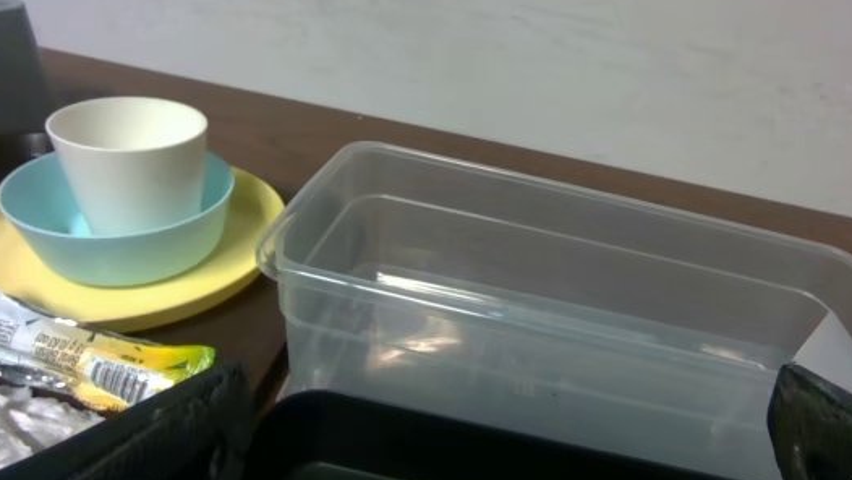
Operator: Which way should I jog the tool to line it up with the light blue bowl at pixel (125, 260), left or right?
Robot: Left.
Operator: Please estimate how far the light blue bowl lies ahead of the gripper tips along its pointing axis. A rough figure will do.
Robot: 18 cm.
Operator: Distance of the white cup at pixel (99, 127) from the gripper fingertips? A rough figure will do.
Robot: 33 cm.
